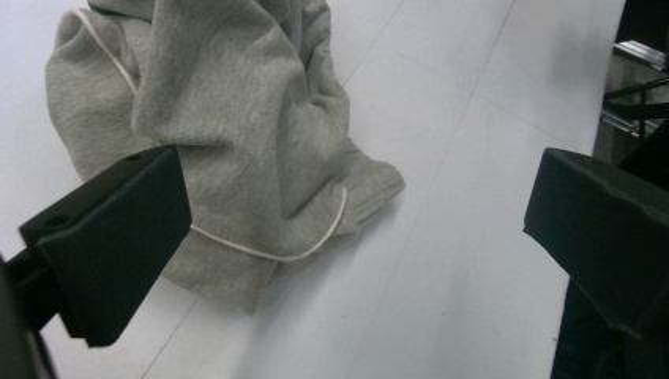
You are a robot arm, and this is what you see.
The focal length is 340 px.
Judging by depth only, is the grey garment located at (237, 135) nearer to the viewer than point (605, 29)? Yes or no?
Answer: Yes
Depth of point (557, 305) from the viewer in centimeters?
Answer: 21.9
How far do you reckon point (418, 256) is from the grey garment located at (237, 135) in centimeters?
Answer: 14.1
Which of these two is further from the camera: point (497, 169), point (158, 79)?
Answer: point (497, 169)
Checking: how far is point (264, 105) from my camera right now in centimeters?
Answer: 13.7
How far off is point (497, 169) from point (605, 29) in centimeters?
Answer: 22.8
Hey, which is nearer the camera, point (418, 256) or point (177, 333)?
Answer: point (177, 333)
